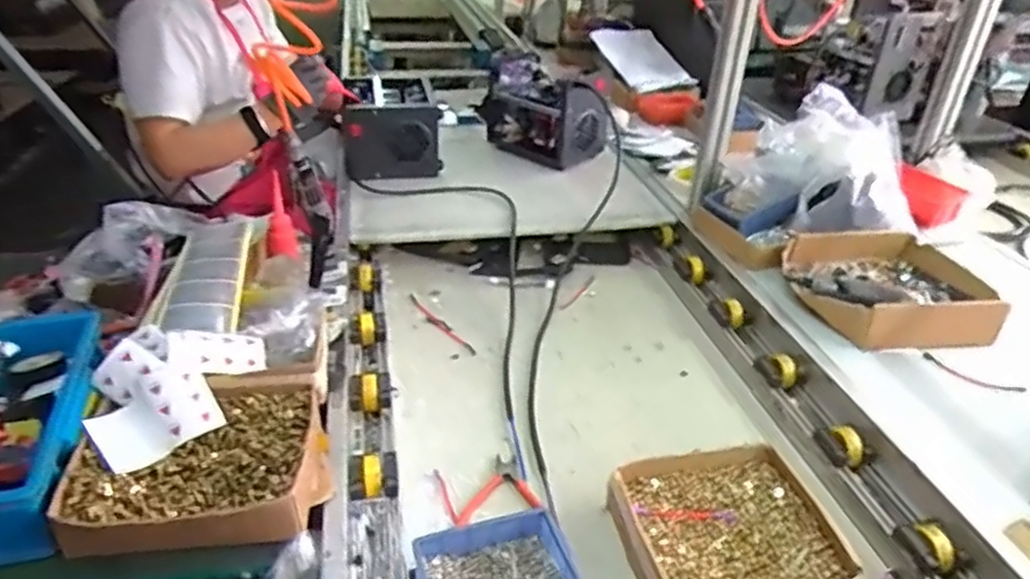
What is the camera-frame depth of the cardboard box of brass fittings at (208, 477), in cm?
67.6
